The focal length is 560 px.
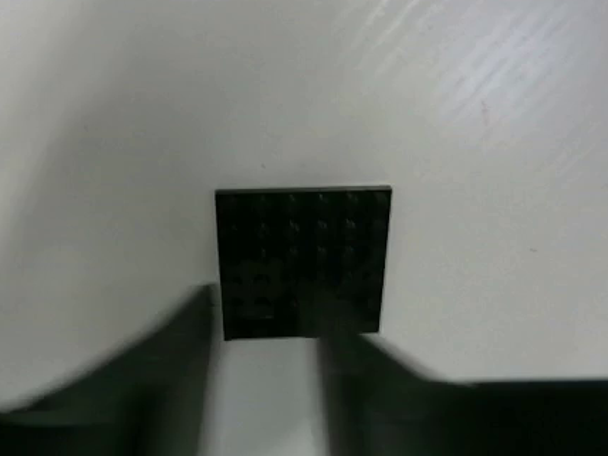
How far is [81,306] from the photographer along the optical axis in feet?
0.516

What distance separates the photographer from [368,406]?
0.229 feet

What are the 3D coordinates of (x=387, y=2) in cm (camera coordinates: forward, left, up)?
(13.0, -1.9, 5.3)

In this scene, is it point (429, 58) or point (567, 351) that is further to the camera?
point (567, 351)

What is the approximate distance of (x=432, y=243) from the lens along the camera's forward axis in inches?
6.27

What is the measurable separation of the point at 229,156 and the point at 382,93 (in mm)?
42

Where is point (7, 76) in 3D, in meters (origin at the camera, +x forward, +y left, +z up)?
(0.129, 0.070, 0.036)

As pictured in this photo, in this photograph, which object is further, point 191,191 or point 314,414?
point 314,414

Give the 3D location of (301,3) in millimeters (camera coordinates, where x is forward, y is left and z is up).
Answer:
(128, 1, 52)

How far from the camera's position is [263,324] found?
163 mm

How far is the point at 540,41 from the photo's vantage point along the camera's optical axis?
5.42 inches

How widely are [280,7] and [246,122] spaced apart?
0.028 m

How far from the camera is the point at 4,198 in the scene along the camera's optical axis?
0.141 meters

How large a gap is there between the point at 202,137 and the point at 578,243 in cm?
11.2

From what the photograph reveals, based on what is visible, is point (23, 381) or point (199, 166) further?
point (23, 381)

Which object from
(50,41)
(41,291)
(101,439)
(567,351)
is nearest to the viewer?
(101,439)

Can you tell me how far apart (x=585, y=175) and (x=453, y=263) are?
1.69 inches

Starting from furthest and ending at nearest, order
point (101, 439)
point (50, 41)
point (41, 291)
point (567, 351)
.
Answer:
1. point (567, 351)
2. point (41, 291)
3. point (50, 41)
4. point (101, 439)

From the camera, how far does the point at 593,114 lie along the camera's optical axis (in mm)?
147

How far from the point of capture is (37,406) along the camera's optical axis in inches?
2.79

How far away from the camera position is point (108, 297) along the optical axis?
0.515 feet

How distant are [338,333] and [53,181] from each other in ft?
0.278

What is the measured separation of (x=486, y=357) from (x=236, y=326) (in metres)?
0.081
